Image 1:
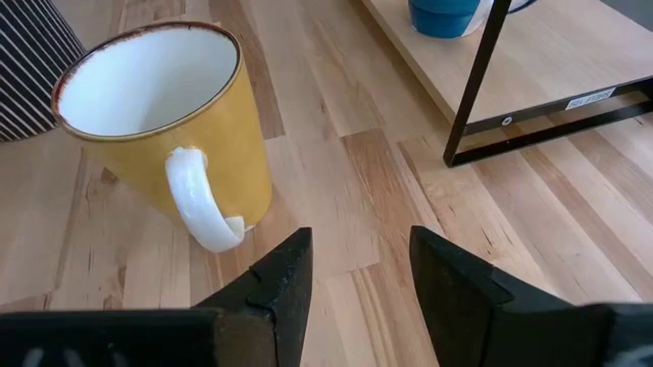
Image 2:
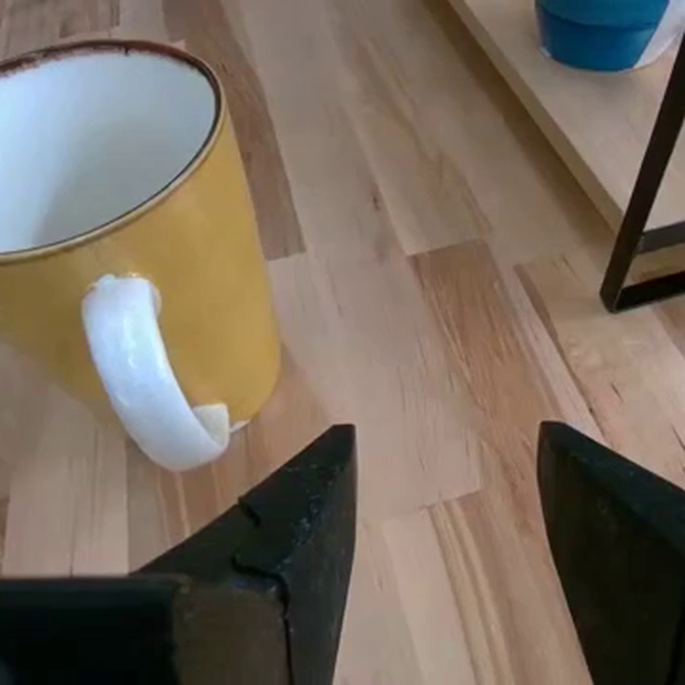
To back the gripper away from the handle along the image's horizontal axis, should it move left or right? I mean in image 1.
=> Right
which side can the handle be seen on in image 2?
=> Left
